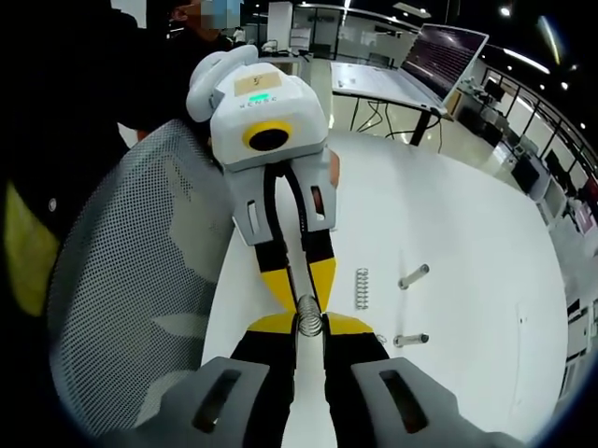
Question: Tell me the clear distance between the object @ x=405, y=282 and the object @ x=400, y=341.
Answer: approximately 6 cm

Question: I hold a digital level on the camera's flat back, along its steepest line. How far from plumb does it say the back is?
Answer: approximately 55°

